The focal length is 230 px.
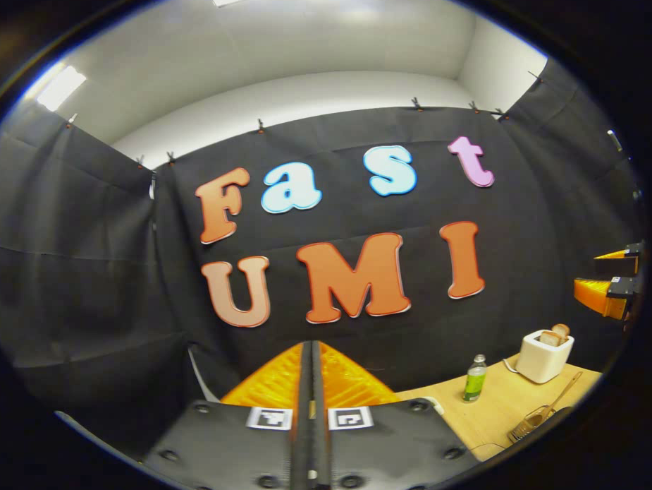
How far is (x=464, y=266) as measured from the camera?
649 mm

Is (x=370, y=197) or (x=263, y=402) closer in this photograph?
(x=263, y=402)

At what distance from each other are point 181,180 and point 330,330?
111.0cm

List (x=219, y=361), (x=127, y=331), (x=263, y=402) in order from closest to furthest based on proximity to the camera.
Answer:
1. (x=263, y=402)
2. (x=127, y=331)
3. (x=219, y=361)

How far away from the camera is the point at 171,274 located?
88.5 cm

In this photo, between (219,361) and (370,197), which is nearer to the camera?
(370,197)

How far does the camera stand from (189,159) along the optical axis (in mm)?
1017

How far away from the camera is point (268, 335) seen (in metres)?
0.782

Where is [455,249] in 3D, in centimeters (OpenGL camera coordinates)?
(43.7, -1.7, -66.8)

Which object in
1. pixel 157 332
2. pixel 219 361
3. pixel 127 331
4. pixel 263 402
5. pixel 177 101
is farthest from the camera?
pixel 177 101

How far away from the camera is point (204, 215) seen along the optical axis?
36.07 inches

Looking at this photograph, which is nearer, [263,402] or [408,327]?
[263,402]

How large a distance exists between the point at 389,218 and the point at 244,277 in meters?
0.598

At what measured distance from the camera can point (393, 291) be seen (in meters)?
0.698

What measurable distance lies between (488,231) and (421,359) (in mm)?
548

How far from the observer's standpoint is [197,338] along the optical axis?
2.894 feet

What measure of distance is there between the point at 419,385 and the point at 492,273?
1.673 ft

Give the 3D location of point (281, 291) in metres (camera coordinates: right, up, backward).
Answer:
(-0.159, -0.190, -0.784)

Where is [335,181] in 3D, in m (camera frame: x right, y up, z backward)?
(0.037, 0.273, -0.819)

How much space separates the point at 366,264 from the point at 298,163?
1.747 ft

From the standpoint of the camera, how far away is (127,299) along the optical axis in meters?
0.602

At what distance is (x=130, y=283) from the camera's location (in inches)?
25.38

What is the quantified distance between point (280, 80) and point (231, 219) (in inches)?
54.54
